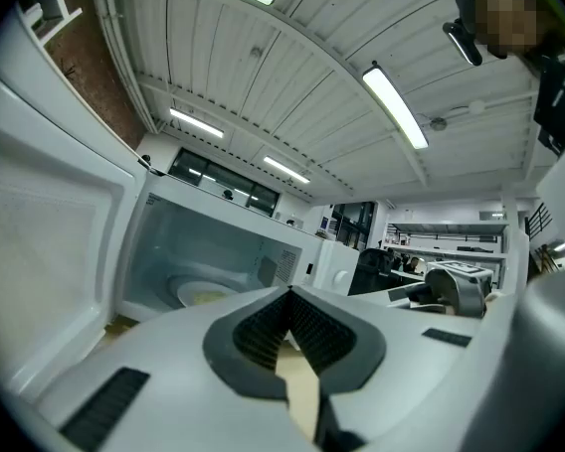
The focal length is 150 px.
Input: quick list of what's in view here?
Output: An open white microwave with a plate inside, dark gripper fingers, shelving, ceiling lights and part of a person at the top right.
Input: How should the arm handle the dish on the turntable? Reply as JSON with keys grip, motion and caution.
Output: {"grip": "pinch the rim gently", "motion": "keep it level and draw it straight out", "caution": "may be hot, and avoid hitting the door or cavity walls"}
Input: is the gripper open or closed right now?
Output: Tips together, looks closed
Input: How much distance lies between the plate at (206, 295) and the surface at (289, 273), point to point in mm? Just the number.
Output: 180
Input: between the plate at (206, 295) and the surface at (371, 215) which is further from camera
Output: surface at (371, 215)
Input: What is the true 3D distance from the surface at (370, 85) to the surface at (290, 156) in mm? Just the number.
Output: 2128
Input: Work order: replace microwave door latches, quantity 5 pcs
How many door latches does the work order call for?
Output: The work order calls for 5 pcs.
